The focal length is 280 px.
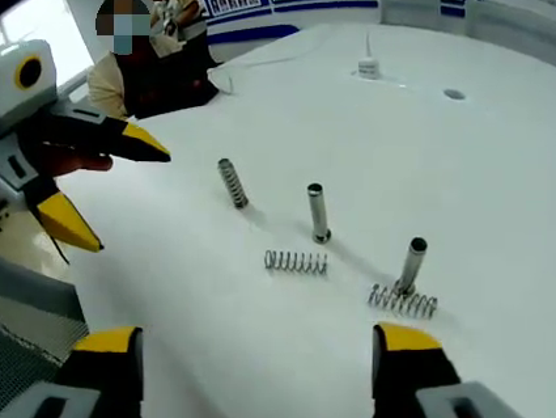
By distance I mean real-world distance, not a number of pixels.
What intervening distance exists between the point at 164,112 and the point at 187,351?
1.825 feet

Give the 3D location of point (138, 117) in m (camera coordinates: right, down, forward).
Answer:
(-0.352, -0.232, 0.605)

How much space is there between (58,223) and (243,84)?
54.9cm

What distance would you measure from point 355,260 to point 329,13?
2.587m

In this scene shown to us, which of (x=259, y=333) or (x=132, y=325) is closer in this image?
(x=259, y=333)

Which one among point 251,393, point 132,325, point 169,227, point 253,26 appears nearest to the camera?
point 251,393

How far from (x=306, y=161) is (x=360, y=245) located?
136 mm

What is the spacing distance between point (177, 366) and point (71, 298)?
0.188 meters

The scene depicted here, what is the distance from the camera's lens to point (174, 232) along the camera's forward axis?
0.948 feet

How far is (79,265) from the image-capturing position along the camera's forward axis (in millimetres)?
283

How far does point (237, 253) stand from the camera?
25.1 cm

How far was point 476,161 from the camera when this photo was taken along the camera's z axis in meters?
0.260

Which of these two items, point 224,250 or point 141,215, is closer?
point 224,250

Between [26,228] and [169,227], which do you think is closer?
[169,227]

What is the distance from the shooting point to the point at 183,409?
15.4 cm

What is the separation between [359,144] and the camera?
327 mm

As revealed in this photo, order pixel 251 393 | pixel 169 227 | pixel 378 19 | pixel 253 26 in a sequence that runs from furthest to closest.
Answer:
pixel 253 26 > pixel 378 19 > pixel 169 227 > pixel 251 393

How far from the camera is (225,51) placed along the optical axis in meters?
3.366

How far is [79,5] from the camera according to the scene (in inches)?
95.85

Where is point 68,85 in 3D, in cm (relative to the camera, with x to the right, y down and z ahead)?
(-309.0, -182.7, 291.3)

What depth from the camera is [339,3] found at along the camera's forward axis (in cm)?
186.2

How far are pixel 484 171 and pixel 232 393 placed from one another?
0.329m

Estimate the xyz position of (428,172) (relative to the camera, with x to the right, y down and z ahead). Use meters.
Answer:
(0.165, -0.038, 0.267)
